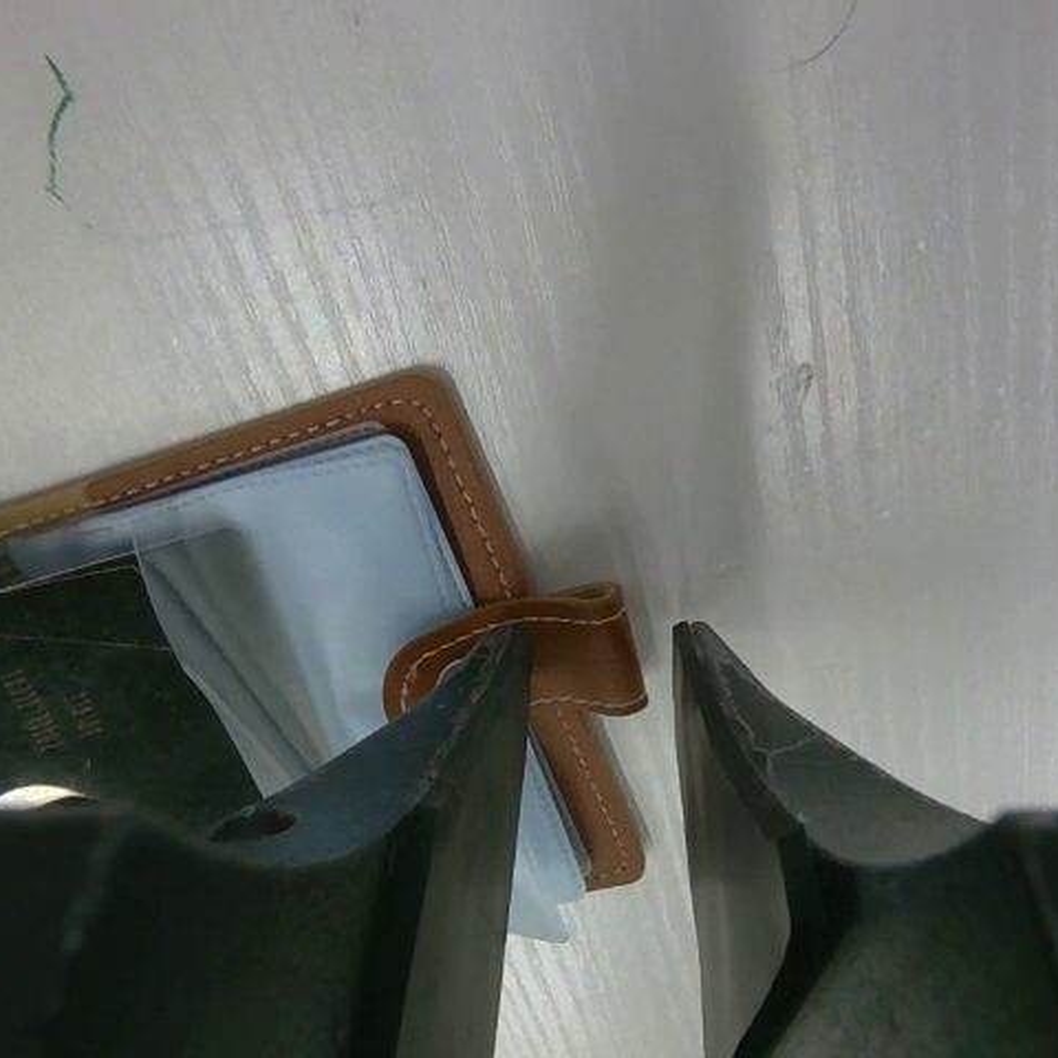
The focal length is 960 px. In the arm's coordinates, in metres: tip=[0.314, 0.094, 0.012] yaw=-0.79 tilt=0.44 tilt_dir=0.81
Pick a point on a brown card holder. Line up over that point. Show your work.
Brown card holder: pixel (587, 673)
Where the gripper would land: (595, 639)
Error right in the image ~ -0.001 m
Error up in the image ~ -0.006 m
Image right, in the arm's axes = (cos(yaw), sin(yaw)) = (cos(-0.79), sin(-0.79)) = (0.704, -0.710)
Image up, in the arm's axes = (-sin(yaw), cos(yaw)) = (0.710, 0.704)
Move = error right * image right + error up * image up = -0.001 * (0.704, -0.710) + (-0.006) * (0.710, 0.704) = (-0.005, -0.004) m
New position = tip + move = (0.314, 0.094) + (-0.005, -0.004) = (0.309, 0.090) m
Distance to move = sqrt((-0.005)**2 + (-0.004)**2) = 0.006 m
Lined up already (within 0.02 m)? 0.006 < 0.02, so yes
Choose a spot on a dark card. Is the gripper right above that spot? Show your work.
Dark card: pixel (49, 695)
Where the gripper would land: (595, 639)
Error right in the image ~ -0.086 m
Error up in the image ~ -0.008 m
Image right, in the arm's axes = (cos(yaw), sin(yaw)) = (cos(-0.79), sin(-0.79)) = (0.704, -0.710)
Image up, in the arm's axes = (-sin(yaw), cos(yaw)) = (0.710, 0.704)
Move = error right * image right + error up * image up = -0.086 * (0.704, -0.710) + (-0.008) * (0.710, 0.704) = (-0.066, 0.055) m
New position = tip + move = (0.314, 0.094) + (-0.066, 0.055) = (0.248, 0.149) m
Distance to move = sqrt((-0.066)**2 + 0.055**2) = 0.086 m
Lined up (within 0.02 m)? 0.086 >= 0.02, so no
